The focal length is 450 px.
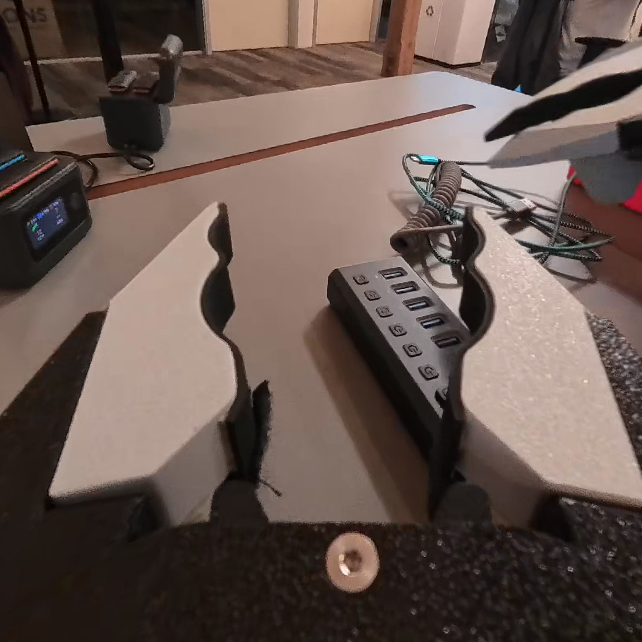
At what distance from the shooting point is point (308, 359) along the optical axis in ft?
0.760

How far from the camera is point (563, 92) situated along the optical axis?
0.749 ft

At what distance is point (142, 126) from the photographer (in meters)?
0.384

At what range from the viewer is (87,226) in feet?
0.961

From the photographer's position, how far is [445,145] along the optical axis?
18.65 inches

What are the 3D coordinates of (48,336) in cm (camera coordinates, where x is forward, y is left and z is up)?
(23.4, 13.3, -0.3)

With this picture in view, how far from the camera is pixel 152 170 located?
0.375 meters

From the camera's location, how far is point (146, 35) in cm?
333.0

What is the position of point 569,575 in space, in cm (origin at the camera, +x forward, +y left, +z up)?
(5.2, -2.7, -2.6)

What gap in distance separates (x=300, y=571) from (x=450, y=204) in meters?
0.300

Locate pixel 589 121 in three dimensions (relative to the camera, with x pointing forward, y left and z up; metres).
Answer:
(0.197, -0.131, 0.099)

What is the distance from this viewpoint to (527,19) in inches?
65.33

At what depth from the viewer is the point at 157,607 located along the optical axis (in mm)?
53
